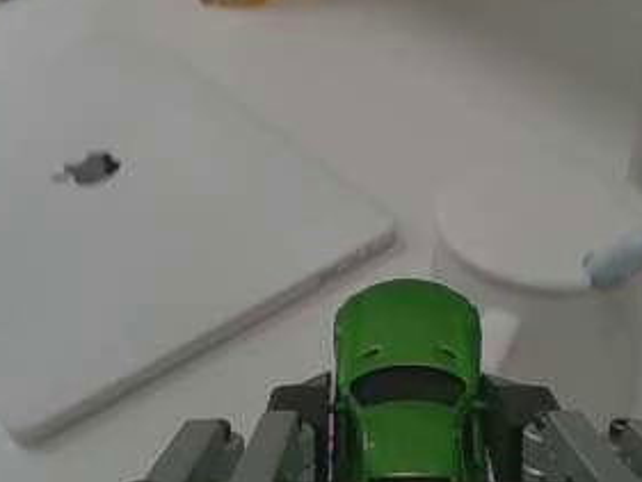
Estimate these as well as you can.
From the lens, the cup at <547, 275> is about 312 mm away.
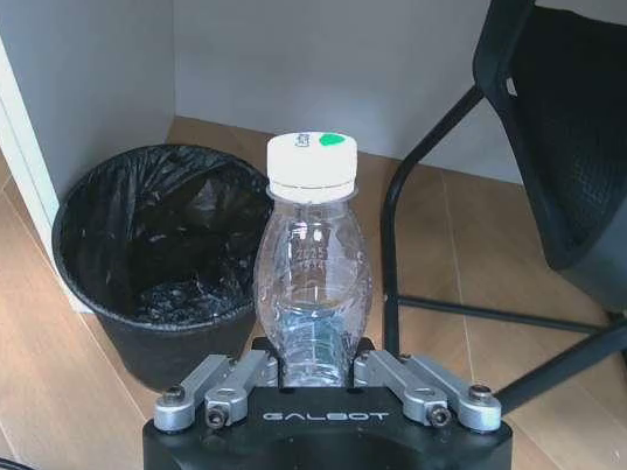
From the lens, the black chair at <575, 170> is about 396 mm away.
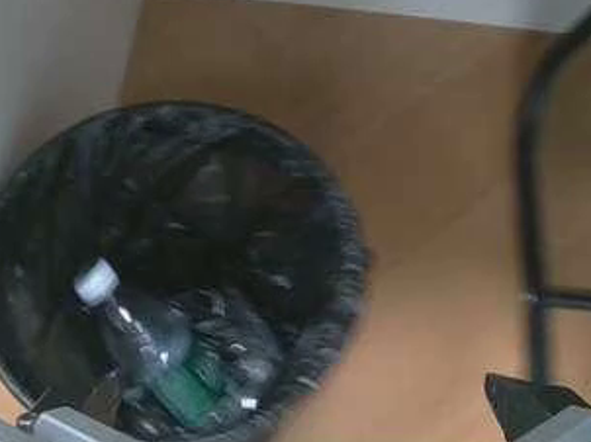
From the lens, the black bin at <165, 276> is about 699 mm away.
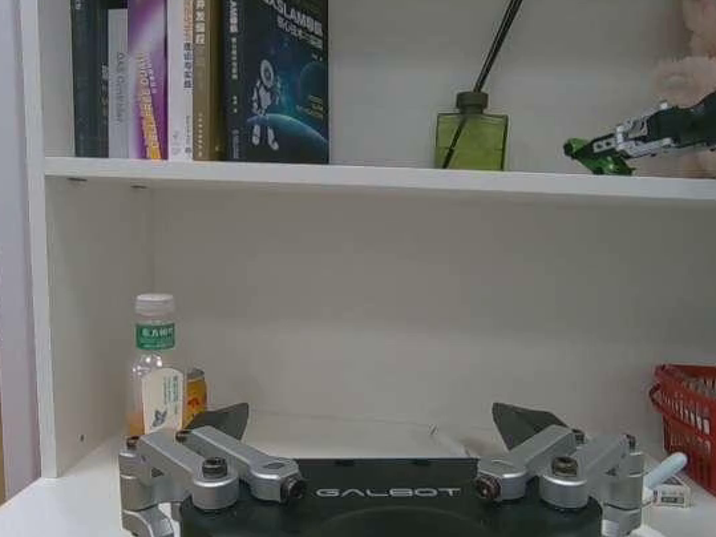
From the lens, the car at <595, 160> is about 562 mm away.
